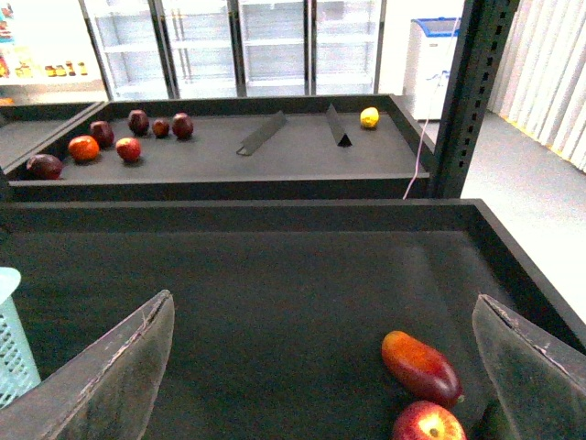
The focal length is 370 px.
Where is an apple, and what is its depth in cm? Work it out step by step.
Location: (426, 423)
Edges: (396, 420), (457, 420)
Apparent span = 457 - 396 = 61 px
Real span: about 6.5 cm
Distance from the camera = focal length * real span / apparent span = 370 * 6.5 / 61 = 39.4 cm
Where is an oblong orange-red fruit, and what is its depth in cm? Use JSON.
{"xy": [422, 368], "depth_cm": 47.3}
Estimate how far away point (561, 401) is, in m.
0.071
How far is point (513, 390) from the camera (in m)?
0.084
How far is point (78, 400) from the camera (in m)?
0.062
